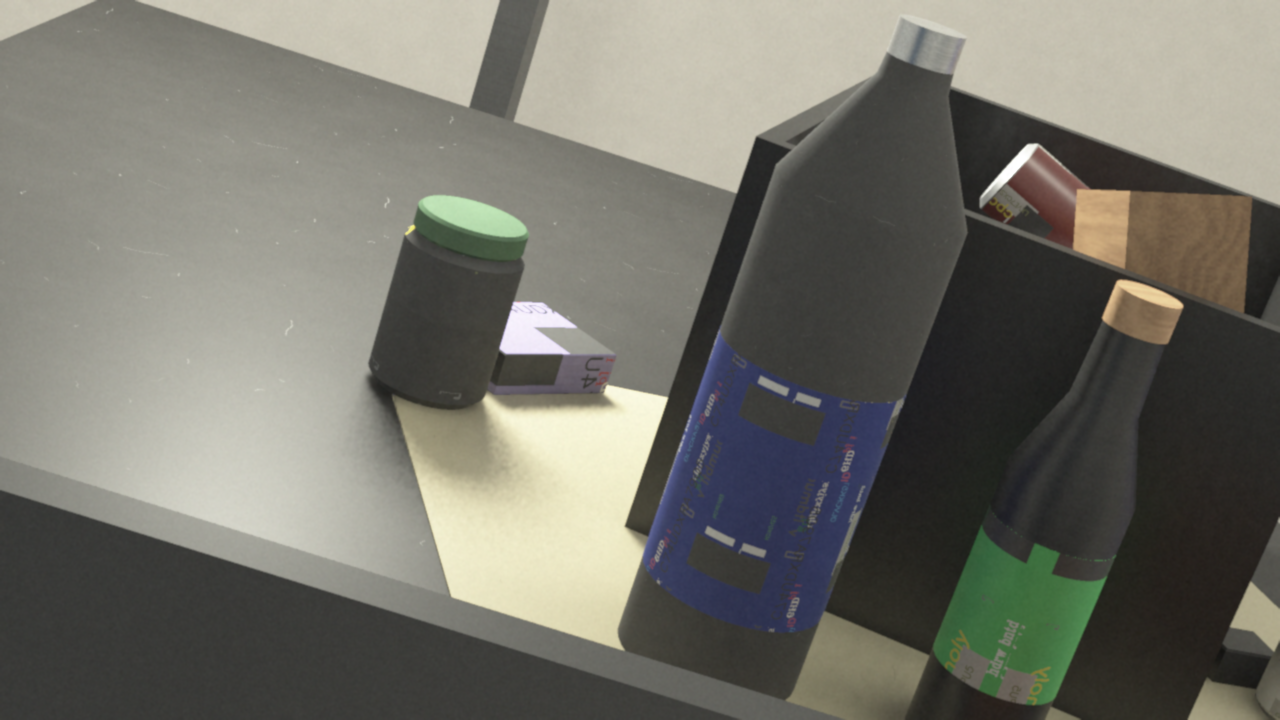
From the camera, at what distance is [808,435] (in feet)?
2.787

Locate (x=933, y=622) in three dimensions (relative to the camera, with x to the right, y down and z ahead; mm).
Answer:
(149, 134, 1006)

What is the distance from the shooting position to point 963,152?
4.379 ft

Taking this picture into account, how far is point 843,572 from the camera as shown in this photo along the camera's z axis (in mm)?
1014

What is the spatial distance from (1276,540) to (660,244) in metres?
0.528

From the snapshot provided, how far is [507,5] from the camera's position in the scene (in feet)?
8.801

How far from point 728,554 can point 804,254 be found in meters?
0.139

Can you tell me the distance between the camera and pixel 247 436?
3.306ft

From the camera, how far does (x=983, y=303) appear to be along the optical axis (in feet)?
3.155

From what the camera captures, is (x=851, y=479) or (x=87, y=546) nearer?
(x=87, y=546)

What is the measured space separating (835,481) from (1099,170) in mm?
532

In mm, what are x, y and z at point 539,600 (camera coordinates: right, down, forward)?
(-47, 113, 933)

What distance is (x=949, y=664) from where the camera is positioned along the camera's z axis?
903 mm

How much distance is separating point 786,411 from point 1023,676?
6.60 inches

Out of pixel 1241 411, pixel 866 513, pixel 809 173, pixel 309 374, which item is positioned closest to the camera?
pixel 809 173

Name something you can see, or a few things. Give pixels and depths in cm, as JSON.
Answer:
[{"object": "jar", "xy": [449, 303], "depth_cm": 108.9}]

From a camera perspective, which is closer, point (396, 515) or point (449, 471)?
point (396, 515)

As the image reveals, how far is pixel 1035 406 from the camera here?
0.966 meters
